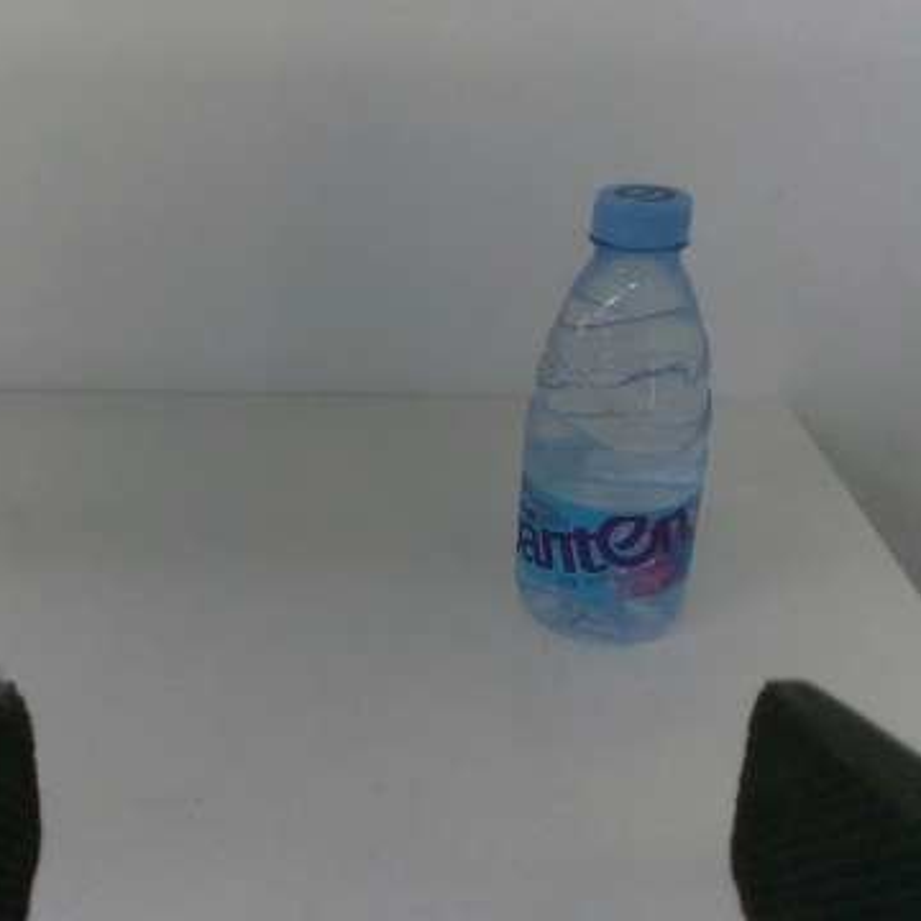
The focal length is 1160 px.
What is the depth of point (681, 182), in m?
0.587
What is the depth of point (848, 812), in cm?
9.6
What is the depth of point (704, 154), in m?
0.579
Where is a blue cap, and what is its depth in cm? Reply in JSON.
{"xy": [643, 213], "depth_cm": 37.8}
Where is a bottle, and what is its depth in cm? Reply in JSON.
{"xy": [615, 451], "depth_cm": 40.7}
